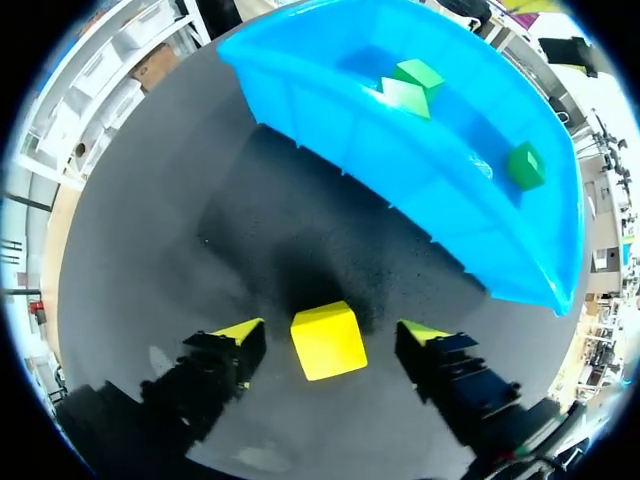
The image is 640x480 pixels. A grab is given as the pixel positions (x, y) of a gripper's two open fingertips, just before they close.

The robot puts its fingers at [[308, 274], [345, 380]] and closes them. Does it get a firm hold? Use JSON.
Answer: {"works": true}

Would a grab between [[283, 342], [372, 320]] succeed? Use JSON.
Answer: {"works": true}

